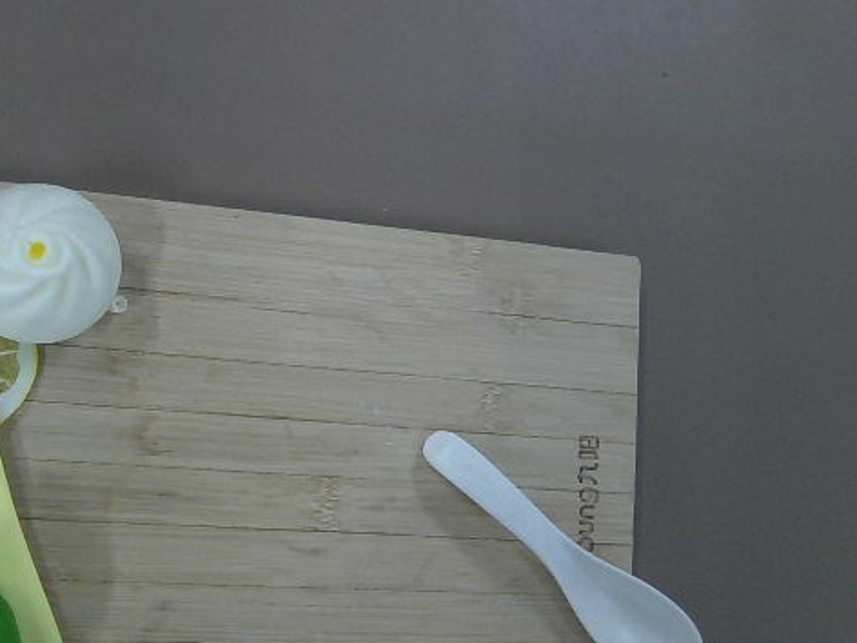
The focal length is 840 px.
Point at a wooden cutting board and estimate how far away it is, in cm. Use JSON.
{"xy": [265, 576], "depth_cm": 34.6}
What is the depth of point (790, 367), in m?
0.421
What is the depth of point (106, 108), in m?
0.367
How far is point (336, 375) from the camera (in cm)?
36.2
